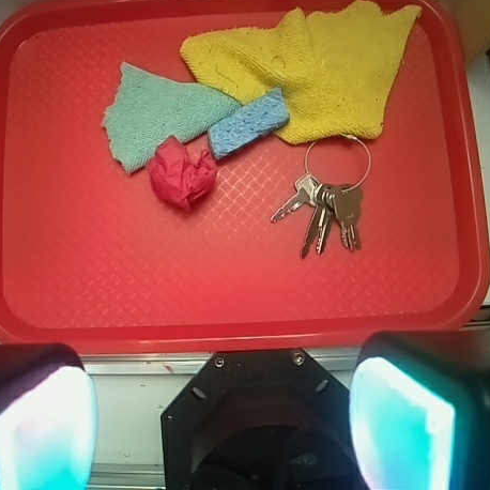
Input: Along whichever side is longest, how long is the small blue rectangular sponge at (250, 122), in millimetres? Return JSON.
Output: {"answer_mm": 65}
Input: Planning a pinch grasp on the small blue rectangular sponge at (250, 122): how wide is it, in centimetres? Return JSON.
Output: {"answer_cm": 2.7}
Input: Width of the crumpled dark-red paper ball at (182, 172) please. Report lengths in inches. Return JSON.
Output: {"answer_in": 2.0}
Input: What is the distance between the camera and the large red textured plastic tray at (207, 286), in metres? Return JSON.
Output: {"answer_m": 0.278}
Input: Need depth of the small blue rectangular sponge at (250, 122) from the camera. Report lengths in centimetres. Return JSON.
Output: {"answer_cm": 26.7}
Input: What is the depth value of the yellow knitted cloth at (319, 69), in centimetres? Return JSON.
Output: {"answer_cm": 26.5}
